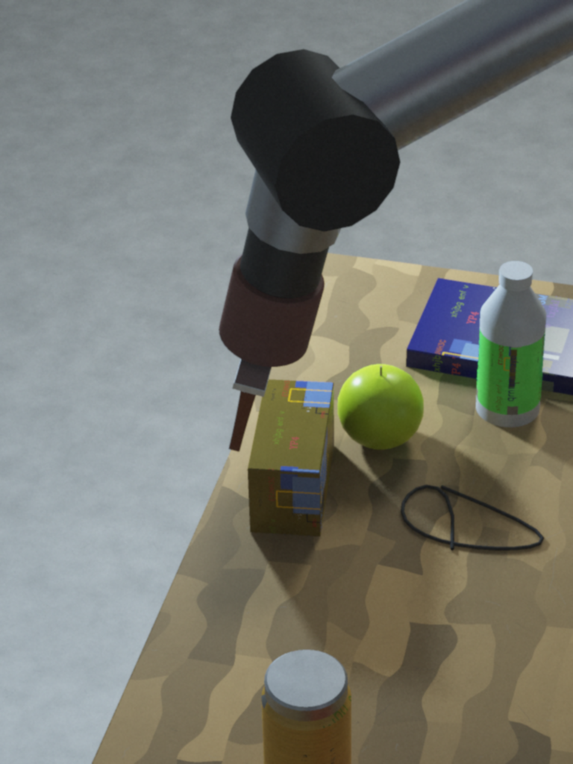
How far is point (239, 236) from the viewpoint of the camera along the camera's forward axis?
3.863m

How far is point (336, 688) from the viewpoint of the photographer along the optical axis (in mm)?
1444

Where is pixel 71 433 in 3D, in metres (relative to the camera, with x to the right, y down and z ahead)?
(-0.366, 0.088, 3.394)

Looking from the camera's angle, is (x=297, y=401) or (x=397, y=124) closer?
(x=397, y=124)

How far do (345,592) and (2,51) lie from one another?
298.9 centimetres

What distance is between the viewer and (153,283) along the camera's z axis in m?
3.743

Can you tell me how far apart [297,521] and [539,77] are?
274.2 centimetres

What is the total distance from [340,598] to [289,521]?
0.094 metres

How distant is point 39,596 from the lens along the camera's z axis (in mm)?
3080

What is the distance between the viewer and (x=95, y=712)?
288.6cm

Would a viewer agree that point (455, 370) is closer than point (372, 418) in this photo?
No

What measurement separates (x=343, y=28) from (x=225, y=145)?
567 mm

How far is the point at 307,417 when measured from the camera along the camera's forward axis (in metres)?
1.790

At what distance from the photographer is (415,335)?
1.975m

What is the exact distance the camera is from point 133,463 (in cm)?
332.8

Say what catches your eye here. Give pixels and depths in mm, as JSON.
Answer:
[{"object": "box", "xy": [292, 458], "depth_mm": 1745}, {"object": "jar", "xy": [307, 710], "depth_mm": 1430}]

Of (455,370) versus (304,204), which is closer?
(304,204)

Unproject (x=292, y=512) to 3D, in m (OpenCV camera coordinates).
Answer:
(0.006, 0.115, 1.760)
